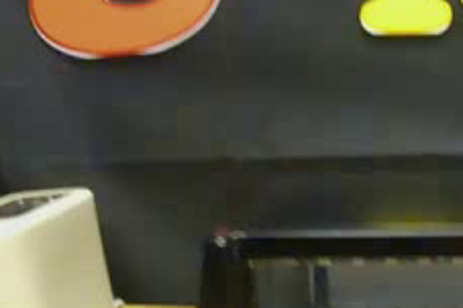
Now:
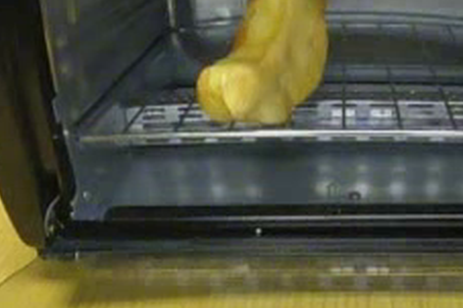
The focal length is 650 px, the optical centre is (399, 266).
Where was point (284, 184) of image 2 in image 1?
out of view
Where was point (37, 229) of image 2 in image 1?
out of view
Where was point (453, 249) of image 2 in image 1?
out of view
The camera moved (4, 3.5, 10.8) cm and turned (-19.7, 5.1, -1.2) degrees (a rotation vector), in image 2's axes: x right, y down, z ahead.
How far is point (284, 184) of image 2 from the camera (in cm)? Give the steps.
Same point in image 1: out of view, so can't triangulate
Depth ≈ 29.5 cm
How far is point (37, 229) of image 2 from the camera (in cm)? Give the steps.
Same point in image 1: out of view, so can't triangulate
Depth ≈ 26.1 cm
